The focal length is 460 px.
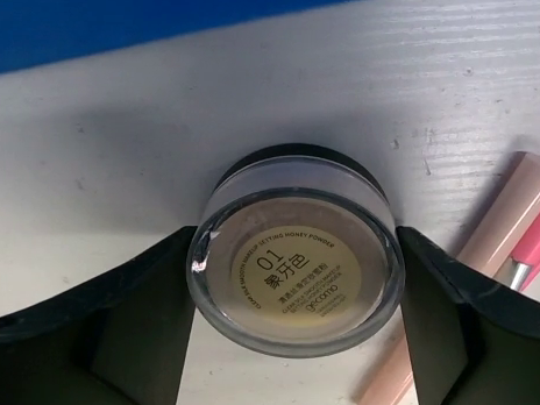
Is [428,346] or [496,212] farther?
[496,212]

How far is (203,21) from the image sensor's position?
0.397ft

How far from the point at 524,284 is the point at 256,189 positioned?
10.1cm

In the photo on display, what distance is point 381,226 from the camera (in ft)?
0.38

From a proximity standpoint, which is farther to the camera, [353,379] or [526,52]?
[353,379]

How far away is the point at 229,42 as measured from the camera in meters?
0.12

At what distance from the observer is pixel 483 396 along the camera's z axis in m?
0.05

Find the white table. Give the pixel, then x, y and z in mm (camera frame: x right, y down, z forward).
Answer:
(43, 179), at (-72, -7, 152)

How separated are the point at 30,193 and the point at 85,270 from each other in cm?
3.3

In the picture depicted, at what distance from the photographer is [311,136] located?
134mm

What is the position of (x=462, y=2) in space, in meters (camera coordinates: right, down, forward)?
(0.049, -0.051, 0.110)

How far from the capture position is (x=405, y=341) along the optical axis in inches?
3.33

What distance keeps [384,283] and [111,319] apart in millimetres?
60

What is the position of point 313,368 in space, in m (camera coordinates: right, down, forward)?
(0.018, 0.067, 0.185)

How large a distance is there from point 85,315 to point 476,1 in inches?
4.46

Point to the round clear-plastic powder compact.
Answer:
(293, 249)

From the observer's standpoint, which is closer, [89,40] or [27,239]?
[89,40]

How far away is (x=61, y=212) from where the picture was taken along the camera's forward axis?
15.8cm

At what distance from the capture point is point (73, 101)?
0.450ft
